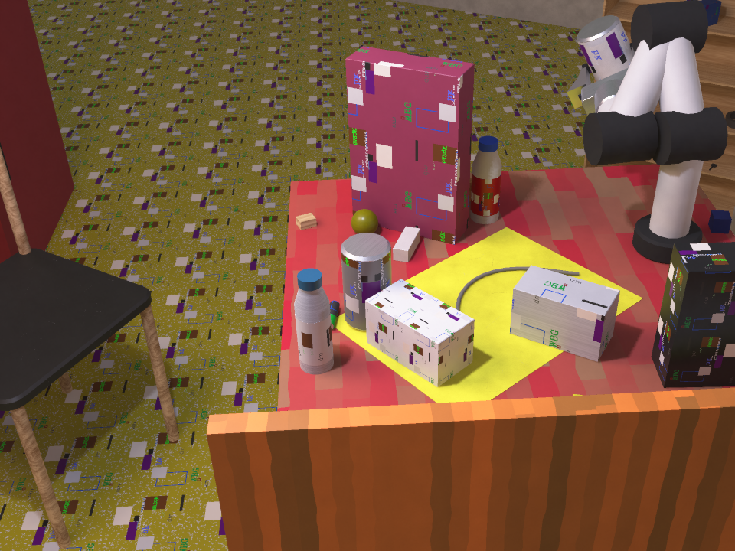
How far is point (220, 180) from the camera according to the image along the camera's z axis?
339.8cm

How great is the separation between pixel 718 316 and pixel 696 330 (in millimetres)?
30

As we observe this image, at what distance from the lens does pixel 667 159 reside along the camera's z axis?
1.222 m

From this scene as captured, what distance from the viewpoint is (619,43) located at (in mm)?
1442

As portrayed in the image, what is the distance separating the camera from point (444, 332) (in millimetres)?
1086

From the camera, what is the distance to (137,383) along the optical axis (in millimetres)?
2460

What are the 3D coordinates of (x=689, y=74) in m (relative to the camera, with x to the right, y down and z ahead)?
(0.445, -0.278, 1.226)

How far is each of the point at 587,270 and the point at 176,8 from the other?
4.329 metres

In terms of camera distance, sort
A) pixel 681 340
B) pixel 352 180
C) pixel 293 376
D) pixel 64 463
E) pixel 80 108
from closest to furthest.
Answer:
pixel 681 340
pixel 293 376
pixel 352 180
pixel 64 463
pixel 80 108

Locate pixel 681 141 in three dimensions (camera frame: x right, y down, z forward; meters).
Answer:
(0.428, -0.183, 1.206)

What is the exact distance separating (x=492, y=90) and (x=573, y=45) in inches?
27.51

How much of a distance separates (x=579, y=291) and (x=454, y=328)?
17.8cm

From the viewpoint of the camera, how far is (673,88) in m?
1.228

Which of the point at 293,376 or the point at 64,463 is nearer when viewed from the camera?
the point at 293,376

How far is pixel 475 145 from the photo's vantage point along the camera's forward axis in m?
3.577

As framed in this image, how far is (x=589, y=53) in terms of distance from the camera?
1461 mm

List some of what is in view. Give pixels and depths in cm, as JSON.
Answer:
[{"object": "can", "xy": [364, 273], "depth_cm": 114.6}, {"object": "block", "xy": [406, 244], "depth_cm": 134.1}]
